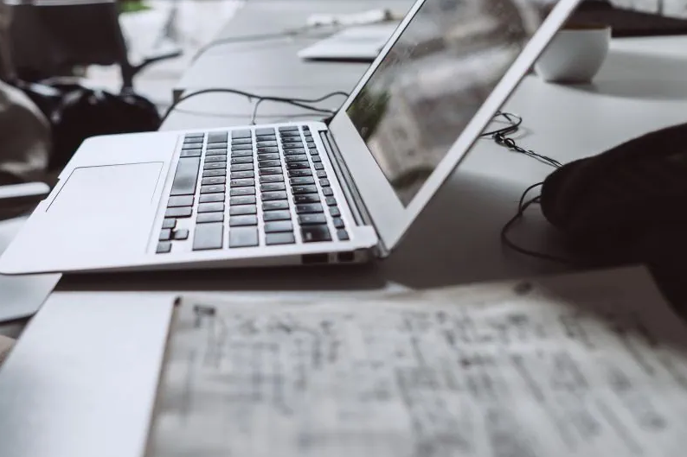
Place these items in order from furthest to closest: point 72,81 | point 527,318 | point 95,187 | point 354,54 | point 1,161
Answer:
point 72,81 → point 1,161 → point 354,54 → point 95,187 → point 527,318

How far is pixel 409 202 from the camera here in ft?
1.91

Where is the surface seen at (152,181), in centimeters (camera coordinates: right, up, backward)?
(-16, 4, -72)

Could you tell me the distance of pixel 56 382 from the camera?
0.43 metres

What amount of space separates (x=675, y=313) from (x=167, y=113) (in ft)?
2.41

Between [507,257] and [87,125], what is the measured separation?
5.93ft

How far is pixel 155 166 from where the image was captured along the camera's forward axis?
2.53 feet

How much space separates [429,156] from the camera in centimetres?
61

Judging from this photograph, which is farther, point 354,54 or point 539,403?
point 354,54

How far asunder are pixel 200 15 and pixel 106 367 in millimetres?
4009

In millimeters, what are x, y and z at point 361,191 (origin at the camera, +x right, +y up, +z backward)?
(13, 29, -677)

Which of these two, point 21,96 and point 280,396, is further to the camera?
point 21,96

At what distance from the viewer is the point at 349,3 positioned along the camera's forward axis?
2275mm

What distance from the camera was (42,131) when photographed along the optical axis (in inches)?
83.0

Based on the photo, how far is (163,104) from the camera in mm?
3010

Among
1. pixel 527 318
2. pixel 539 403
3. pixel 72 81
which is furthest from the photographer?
pixel 72 81

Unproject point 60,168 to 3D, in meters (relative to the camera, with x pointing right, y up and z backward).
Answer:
(-0.72, 0.15, -2.21)

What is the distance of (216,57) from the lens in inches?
58.2

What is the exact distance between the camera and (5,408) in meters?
0.40

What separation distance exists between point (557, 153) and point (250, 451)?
1.85ft

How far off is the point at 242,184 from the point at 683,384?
37cm

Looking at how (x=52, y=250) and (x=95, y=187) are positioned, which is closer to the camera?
(x=52, y=250)
